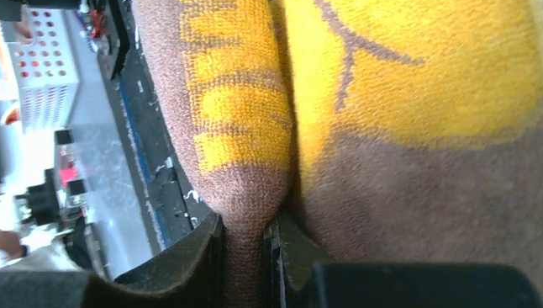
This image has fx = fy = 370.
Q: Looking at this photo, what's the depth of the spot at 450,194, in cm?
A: 8.8 centimeters
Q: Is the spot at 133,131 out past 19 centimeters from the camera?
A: Yes
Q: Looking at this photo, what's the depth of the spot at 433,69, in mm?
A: 86 millimeters
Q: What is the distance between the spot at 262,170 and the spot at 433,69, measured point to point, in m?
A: 0.056 meters
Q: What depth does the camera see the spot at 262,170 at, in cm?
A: 11.6 centimeters
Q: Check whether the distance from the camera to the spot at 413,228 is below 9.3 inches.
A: Yes
